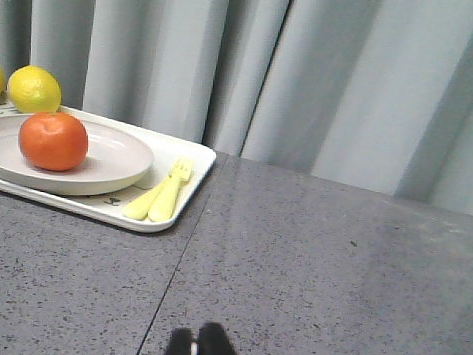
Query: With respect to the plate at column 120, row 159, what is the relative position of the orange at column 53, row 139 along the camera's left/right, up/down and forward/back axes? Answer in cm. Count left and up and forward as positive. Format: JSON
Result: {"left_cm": 5.2, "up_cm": 0.6, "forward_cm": -9.4}
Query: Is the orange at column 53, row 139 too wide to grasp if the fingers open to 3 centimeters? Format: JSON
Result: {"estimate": true}
